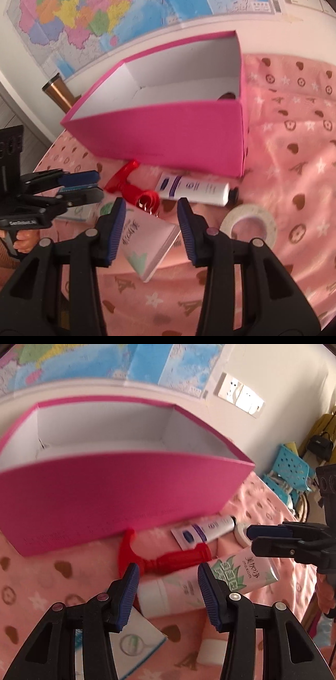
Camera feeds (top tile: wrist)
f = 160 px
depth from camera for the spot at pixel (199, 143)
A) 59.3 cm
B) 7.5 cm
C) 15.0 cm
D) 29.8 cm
C)
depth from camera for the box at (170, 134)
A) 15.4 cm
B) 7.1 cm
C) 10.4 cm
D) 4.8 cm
A)
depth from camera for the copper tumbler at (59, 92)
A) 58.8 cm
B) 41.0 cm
B)
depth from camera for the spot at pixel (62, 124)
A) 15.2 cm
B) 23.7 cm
B)
